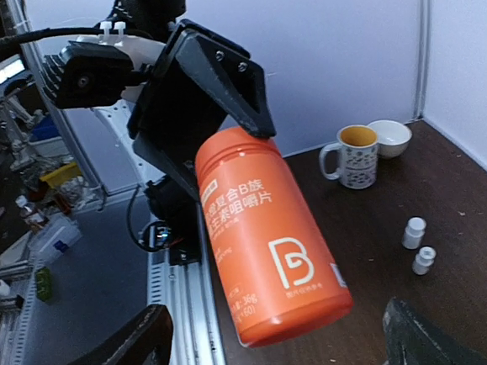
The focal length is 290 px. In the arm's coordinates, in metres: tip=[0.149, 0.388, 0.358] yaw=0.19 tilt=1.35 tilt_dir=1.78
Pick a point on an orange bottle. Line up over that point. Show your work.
Orange bottle: at (284, 287)
Spot straight below the gripper: (278, 324)
Offset right in the image ≈ 0.004 m
Offset up in the image ≈ 0.014 m
Image right, in the arm's axes = (cos(yaw), sin(yaw)) = (cos(0.19), sin(0.19)) = (0.982, 0.189)
Image up, in the arm's axes = (-sin(yaw), cos(yaw)) = (-0.189, 0.982)
Move = offset right × image right + offset up × image up = 0.004 × (0.982, 0.189) + 0.014 × (-0.189, 0.982) = (0.001, 0.015) m
New position = tip + move = (0.149, 0.388) + (0.001, 0.015) = (0.150, 0.403) m
Length of the move = √(0.001² + 0.015²) = 0.015 m
Already lined up (within 0.02 m)? 0.015 < 0.02, so yes
